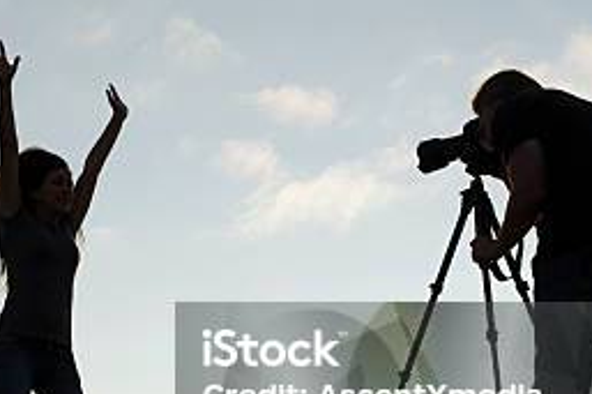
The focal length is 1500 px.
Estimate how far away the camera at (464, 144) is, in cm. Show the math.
Opposite edges: (416, 154), (497, 157)
Actual size ≈ 35.9 cm
Size in pixels = √((497 − 416)² + (157 − 154)²) = 81 px
Distance = focal length × actual size ÷ size in pixels = 1500 × 35.9 ÷ 81 = 664.8 cm
